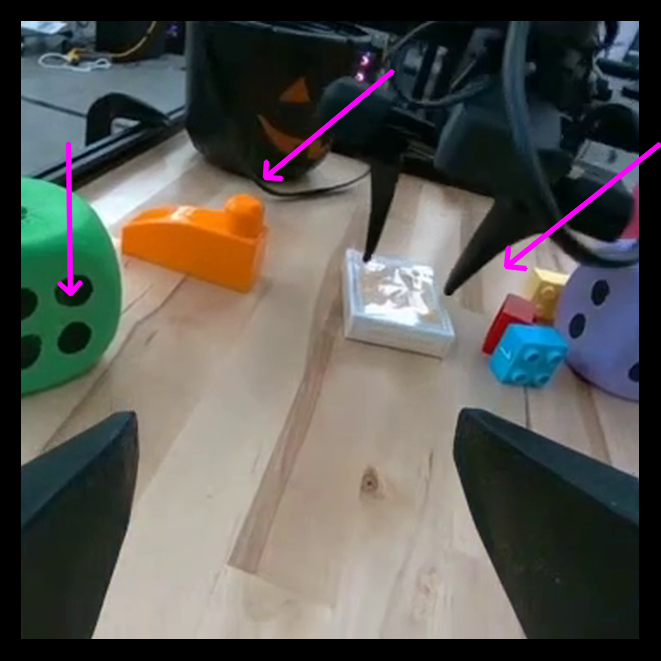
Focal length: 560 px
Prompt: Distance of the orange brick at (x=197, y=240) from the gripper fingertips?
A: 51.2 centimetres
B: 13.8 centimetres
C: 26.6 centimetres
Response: C

